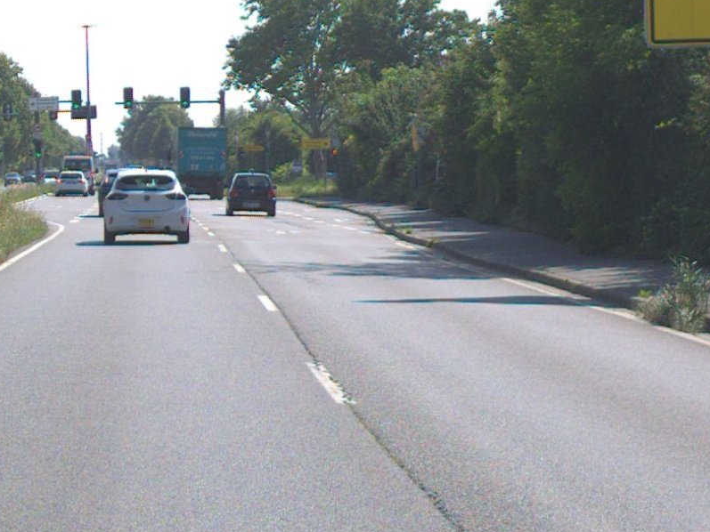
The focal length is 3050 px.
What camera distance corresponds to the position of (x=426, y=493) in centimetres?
1422

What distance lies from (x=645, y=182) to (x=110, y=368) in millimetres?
28901

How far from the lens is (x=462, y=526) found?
13.0 meters

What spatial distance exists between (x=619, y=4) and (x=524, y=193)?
2442 centimetres

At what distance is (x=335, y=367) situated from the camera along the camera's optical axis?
22.5 metres

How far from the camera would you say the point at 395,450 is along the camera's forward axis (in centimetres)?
1623

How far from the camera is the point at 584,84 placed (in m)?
50.1

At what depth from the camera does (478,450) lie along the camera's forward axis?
1635 cm

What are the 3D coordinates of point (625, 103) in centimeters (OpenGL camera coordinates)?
(443, 265, -5035)

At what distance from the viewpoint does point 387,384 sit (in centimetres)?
2095

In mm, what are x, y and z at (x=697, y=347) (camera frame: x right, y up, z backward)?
(2881, -681, -25958)

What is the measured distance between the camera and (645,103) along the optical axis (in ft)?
164

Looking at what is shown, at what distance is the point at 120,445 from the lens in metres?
16.4

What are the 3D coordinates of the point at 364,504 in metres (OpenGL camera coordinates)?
(0.04, -1.06, -13.74)
